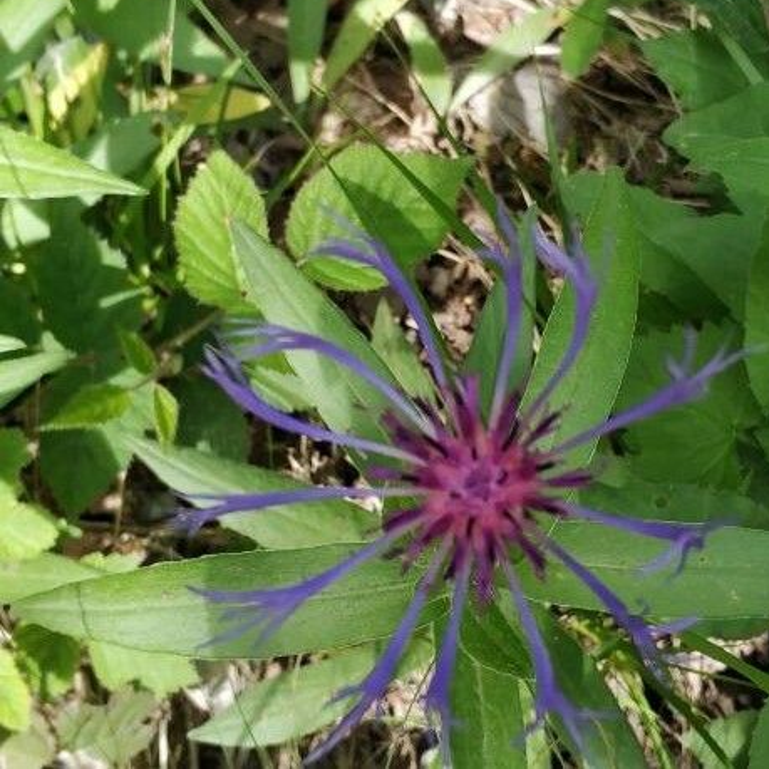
1. What distance is the broad green leaf located at <200, 622> from the camera at, in centimeters?
22.8 cm
